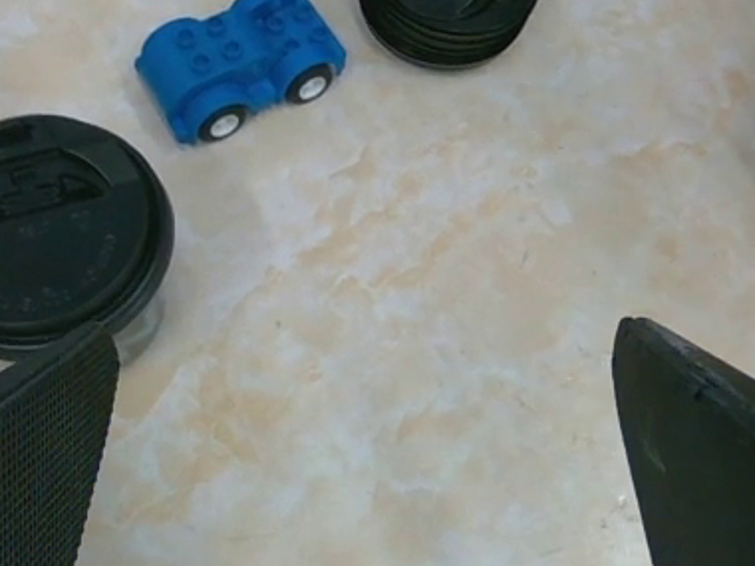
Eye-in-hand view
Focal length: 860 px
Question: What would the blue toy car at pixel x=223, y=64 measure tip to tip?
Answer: 9 cm.

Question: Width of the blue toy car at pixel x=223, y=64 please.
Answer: Maybe 5 cm.

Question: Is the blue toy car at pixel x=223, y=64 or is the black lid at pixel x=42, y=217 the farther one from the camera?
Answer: The blue toy car sits farther back.

